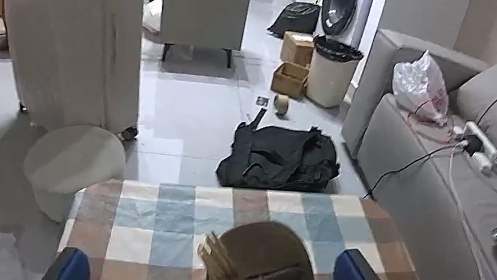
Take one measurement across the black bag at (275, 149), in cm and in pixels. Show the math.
Real span: about 35.7 cm
Edges: (232, 147), (336, 154)
Span in pixels = sqrt((336 - 232)^2 + (154 - 147)^2) = 104 px
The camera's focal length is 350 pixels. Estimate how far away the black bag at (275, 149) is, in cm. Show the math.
Depth = focal length * real span / span in pixels = 350 * 35.7 / 104 = 120.1 cm
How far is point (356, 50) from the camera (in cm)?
153.2
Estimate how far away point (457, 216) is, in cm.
66.5
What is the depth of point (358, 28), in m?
1.637
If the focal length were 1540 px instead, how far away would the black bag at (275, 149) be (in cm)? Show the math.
Depth = focal length * real span / span in pixels = 1540 * 35.7 / 104 = 528.6 cm
